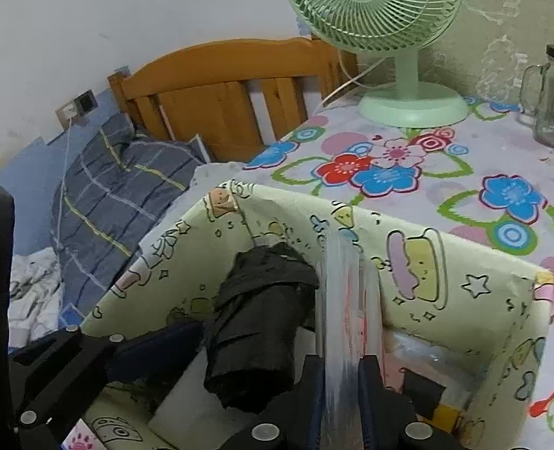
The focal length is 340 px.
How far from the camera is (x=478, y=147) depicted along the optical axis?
0.37 metres

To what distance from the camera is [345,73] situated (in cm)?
59.2

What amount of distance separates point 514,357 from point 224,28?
2.844ft

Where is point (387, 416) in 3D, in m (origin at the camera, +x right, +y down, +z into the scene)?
(0.028, 0.051, 0.077)

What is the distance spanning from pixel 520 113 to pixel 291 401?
0.57 metres

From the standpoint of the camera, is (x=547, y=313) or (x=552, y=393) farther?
(x=552, y=393)

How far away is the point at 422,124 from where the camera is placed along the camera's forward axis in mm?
429

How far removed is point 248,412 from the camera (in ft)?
0.43

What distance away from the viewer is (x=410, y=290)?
0.16 m

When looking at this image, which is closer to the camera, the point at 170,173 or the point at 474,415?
the point at 474,415

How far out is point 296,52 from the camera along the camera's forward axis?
63.7 centimetres

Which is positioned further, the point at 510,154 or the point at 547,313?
the point at 510,154

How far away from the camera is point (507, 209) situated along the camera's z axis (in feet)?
0.90

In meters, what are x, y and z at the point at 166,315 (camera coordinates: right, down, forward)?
(-0.069, 0.053, 0.195)

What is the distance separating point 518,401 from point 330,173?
1.085ft

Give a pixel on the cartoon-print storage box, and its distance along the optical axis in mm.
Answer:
(516, 344), 101 mm

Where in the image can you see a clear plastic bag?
(341, 301)

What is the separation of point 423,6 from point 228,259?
0.34m

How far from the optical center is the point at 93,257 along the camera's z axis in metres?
0.80

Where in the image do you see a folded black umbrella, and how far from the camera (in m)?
(259,333), 0.134 m
